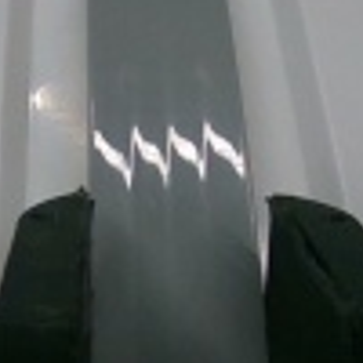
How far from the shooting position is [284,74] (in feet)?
0.572

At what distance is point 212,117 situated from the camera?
0.456 feet

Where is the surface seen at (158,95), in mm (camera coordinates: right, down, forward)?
(-5, -15, 143)

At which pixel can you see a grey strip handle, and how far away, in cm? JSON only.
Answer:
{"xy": [161, 48], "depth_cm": 15.2}

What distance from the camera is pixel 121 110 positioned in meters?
0.139

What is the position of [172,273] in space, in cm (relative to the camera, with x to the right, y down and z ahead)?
(-0.2, 1.3, 11.4)

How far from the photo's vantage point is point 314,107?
0.560 feet

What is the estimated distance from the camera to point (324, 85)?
0.174 meters

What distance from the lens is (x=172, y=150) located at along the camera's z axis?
0.133m

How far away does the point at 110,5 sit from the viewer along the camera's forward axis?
161mm

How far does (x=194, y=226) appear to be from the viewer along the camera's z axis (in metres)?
0.121
